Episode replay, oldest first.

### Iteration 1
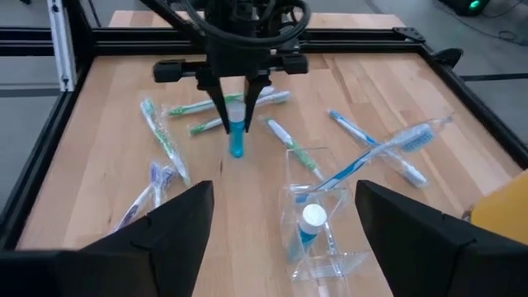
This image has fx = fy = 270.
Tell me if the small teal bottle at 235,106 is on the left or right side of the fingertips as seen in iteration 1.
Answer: left
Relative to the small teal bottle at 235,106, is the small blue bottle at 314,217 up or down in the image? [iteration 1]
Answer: down

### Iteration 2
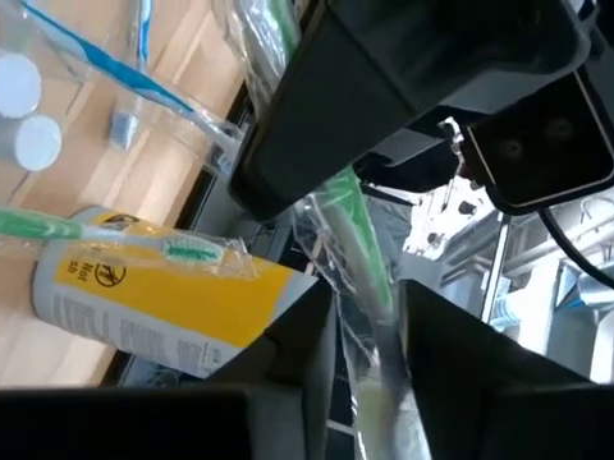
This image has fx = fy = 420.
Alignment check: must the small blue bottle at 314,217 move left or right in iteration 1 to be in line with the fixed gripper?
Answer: left
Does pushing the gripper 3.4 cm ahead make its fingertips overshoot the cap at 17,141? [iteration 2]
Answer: no
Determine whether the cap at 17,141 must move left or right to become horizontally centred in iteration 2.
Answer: right
